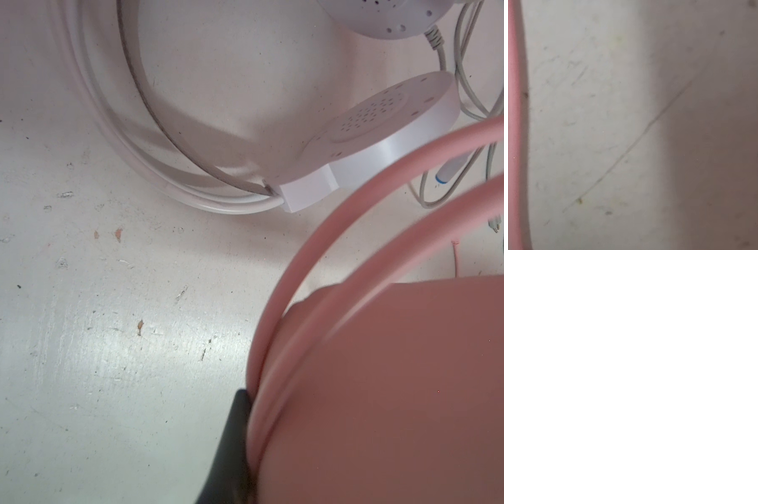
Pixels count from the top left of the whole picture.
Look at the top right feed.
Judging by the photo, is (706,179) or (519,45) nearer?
(519,45)

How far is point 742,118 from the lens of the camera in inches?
3.75

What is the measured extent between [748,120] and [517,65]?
65 mm

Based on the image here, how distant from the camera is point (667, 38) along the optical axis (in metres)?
0.085

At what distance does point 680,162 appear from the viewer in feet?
0.308

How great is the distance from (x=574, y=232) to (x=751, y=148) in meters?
0.055

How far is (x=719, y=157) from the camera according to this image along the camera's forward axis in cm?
9.7

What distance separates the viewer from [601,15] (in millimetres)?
79

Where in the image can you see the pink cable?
(511, 95)

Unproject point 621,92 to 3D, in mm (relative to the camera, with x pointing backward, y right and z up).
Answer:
(-85, -4, 8)

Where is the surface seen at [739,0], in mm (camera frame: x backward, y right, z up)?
(-87, 24, 29)

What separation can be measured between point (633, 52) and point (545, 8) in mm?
25

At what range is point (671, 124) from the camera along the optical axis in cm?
9.0

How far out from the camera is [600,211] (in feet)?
0.300

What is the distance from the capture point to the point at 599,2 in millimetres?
78

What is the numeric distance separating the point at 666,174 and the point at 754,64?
3.5 centimetres
